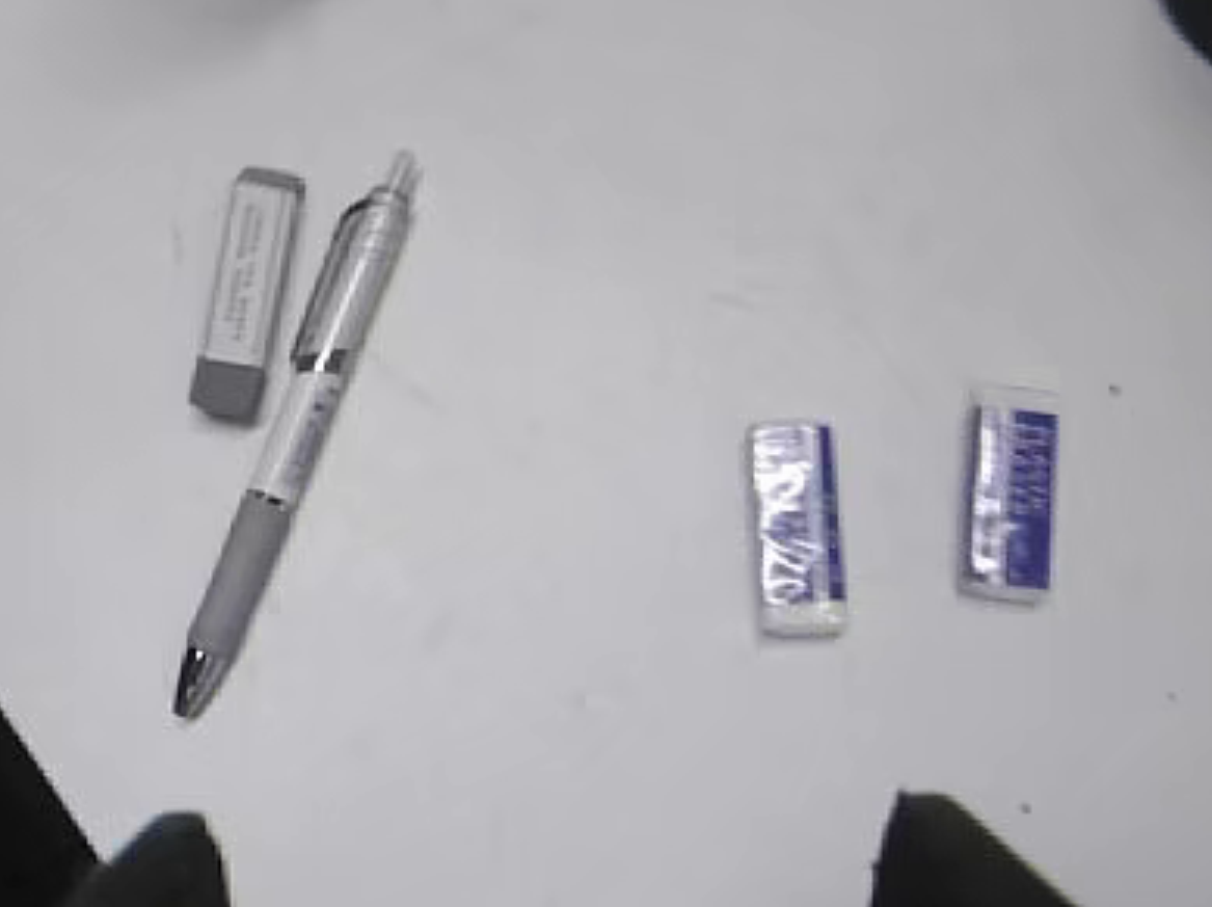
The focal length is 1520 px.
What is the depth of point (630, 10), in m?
0.383
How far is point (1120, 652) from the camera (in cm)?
36.2
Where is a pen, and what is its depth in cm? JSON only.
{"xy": [369, 235], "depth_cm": 36.6}
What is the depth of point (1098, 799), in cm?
35.7
